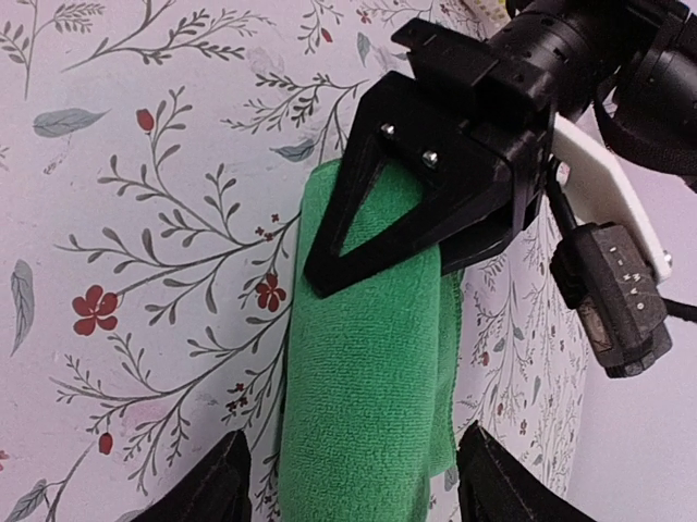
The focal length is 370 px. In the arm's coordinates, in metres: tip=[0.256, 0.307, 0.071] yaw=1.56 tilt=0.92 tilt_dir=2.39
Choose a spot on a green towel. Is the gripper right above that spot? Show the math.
Green towel: at (366, 439)
Going straight down, the gripper lands at: (249, 409)
Offset right in the image ≈ 0.015 m
Offset up in the image ≈ -0.003 m
Image right, in the arm's axes = (cos(yaw), sin(yaw)) = (cos(1.56), sin(1.56)) = (0.011, 1.000)
Image up, in the arm's axes = (-sin(yaw), cos(yaw)) = (-1.000, 0.011)
Move = offset right · image right + offset up · image up = 0.015 · (0.011, 1.000) + (-0.003) · (-1.000, 0.011) = (0.003, 0.015) m
Goal = tip + move = (0.256, 0.307) + (0.003, 0.015) = (0.259, 0.322) m
Length of the move = √(0.003² + 0.015²) = 0.015 m
Lined up (within 0.02 m)? 0.015 < 0.02, so yes
